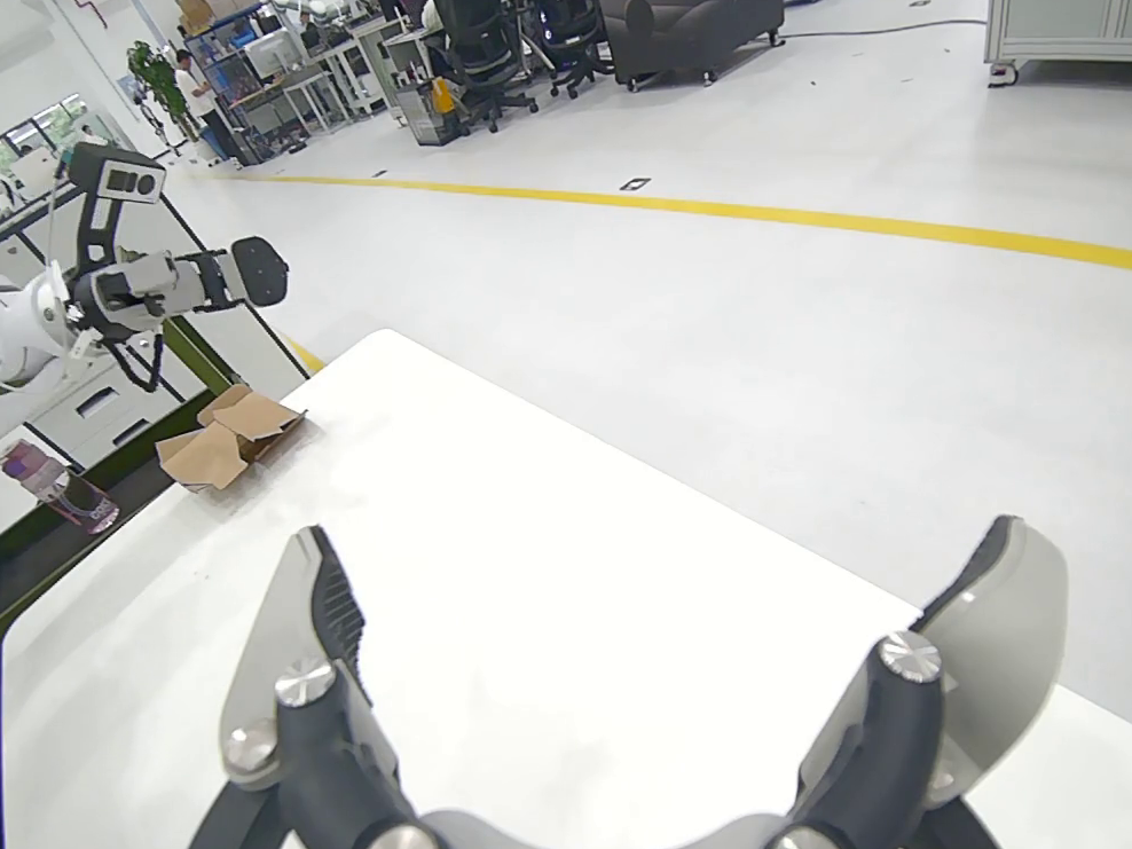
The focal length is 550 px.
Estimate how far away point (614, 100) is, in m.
3.299
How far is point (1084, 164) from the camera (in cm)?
174.2
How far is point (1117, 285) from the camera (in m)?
1.323
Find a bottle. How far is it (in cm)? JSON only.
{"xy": [45, 476], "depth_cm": 78.3}
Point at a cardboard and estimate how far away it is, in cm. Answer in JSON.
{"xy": [243, 425], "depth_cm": 60.3}
